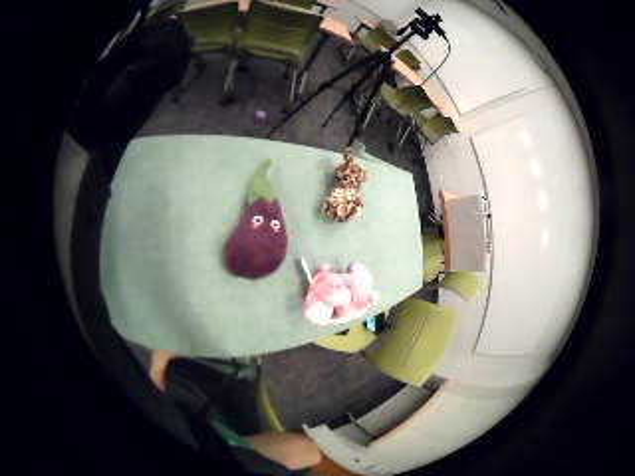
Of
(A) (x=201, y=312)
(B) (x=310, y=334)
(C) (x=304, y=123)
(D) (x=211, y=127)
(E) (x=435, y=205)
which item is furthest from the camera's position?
(E) (x=435, y=205)

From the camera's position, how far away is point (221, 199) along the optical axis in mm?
230

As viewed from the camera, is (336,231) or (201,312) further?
(336,231)

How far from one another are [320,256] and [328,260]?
0.072 ft

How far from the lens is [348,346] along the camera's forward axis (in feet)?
2.209

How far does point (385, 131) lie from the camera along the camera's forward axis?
1.749 meters

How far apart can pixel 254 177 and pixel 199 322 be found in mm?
288

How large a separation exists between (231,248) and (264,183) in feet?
0.425

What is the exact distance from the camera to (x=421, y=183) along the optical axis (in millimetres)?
2010

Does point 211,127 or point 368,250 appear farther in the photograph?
point 211,127

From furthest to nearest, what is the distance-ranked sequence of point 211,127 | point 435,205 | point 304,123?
point 435,205 > point 304,123 > point 211,127

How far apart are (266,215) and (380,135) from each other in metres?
2.044

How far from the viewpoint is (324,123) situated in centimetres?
122.0

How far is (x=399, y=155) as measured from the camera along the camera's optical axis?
1.810 m

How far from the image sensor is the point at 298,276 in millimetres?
288

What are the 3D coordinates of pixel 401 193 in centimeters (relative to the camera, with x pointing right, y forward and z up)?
(28.4, 48.8, 12.8)

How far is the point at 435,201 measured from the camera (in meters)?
2.158

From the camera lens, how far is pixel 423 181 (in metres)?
2.054

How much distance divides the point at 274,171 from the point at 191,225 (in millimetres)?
186

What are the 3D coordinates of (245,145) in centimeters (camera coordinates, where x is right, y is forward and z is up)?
(-15.4, 25.2, 16.7)

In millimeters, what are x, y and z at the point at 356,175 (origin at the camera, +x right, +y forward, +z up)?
(74, 312, 118)

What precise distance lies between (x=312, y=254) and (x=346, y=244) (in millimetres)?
89

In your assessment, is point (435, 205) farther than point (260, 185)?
Yes
